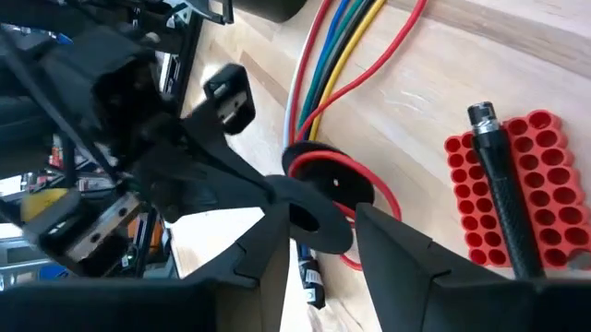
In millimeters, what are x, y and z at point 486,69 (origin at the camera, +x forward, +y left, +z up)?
(155, -100, 49)

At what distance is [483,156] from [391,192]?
0.070 m

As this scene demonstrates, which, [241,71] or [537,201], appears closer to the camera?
[537,201]

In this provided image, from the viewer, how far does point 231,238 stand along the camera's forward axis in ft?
1.261

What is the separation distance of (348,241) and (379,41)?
137 mm

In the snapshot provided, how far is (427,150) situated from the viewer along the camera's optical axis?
179 millimetres

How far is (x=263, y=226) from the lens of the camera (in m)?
0.083

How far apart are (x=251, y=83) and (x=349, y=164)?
20.7 centimetres

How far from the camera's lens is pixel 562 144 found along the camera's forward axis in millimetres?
122

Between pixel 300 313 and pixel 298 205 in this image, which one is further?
pixel 300 313

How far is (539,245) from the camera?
0.124 metres

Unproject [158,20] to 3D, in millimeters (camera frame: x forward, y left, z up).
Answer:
(460, 211, 222)

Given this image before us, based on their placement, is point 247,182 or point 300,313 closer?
point 247,182

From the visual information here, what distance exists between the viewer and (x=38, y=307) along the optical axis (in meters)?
0.034

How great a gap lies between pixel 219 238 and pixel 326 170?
266 mm

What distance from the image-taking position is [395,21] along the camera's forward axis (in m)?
0.198

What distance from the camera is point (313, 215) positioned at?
181 mm
